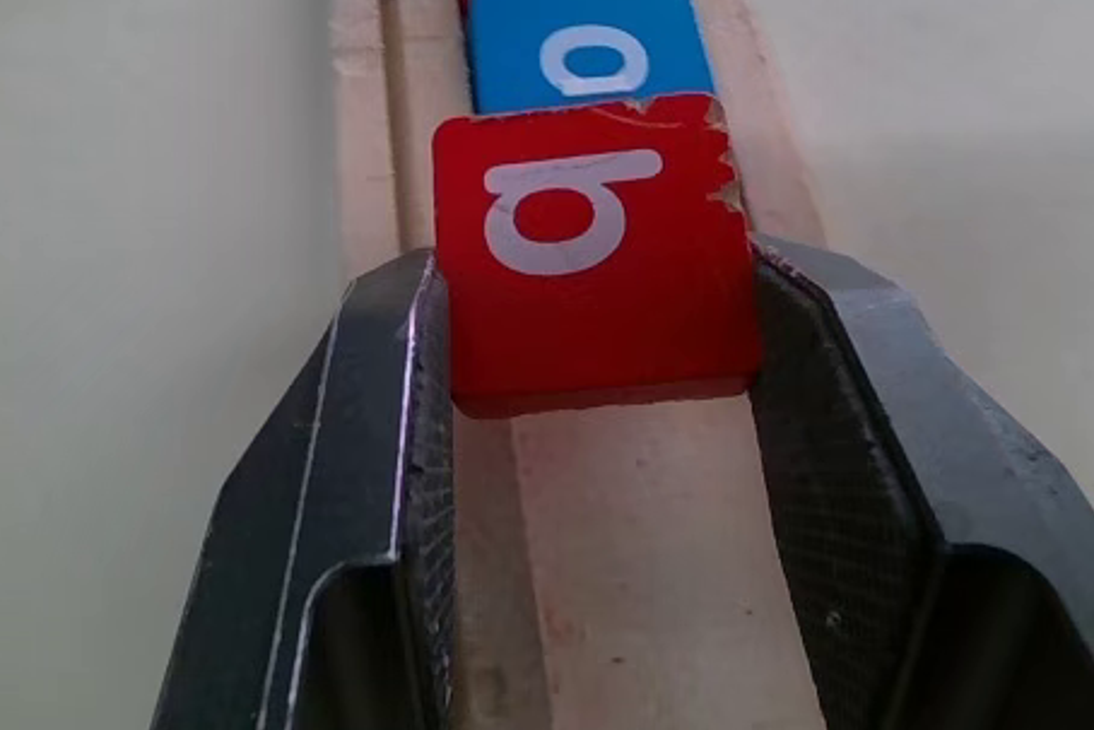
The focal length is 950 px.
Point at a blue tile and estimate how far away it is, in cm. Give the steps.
Pixel: (608, 37)
Edge pixels: (468, 50), (698, 27)
Size in the image = √((698 − 468)² + (50 − 27)²) = 231 px
Real size ≈ 3.2 cm
Distance = focal length × real size ÷ size in the image = 950 × 3.2 ÷ 231 = 13.2 cm
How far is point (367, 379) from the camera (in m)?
0.072
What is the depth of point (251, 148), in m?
0.135
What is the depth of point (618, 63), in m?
0.129
